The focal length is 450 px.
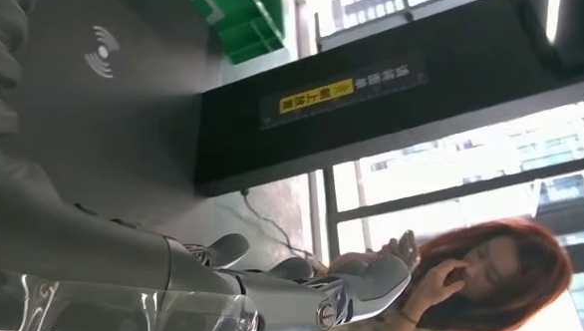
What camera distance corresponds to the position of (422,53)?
501 millimetres

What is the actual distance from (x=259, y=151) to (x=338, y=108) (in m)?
0.106

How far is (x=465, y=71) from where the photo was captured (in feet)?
1.526

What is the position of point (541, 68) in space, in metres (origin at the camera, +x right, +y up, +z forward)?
(0.247, 0.096, 0.430)

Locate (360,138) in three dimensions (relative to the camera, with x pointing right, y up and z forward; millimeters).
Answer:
(75, 30, 485)

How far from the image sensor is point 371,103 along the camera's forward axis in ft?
1.641

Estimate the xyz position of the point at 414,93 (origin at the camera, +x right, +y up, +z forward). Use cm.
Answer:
(13.3, 7.9, 48.2)

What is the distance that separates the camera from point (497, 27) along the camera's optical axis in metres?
0.473

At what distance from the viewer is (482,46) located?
0.469 meters

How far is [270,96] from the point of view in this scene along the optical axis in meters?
0.566

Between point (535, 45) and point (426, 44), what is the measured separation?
0.114m

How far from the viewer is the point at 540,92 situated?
419mm

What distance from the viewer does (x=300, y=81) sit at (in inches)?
22.03

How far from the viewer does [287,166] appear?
518mm
